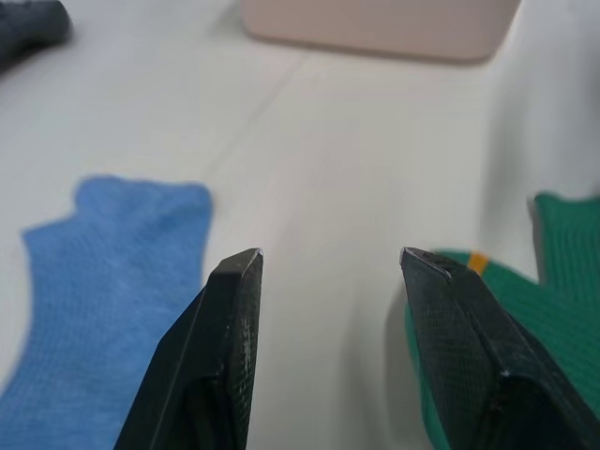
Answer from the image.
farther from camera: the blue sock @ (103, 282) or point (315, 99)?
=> point (315, 99)
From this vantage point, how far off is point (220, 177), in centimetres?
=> 21.7 cm
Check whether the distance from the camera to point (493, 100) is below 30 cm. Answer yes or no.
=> yes
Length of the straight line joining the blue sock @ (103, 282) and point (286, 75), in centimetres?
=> 20.4 cm
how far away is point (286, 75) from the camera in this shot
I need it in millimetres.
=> 291 mm
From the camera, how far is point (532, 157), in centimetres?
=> 20.0 cm
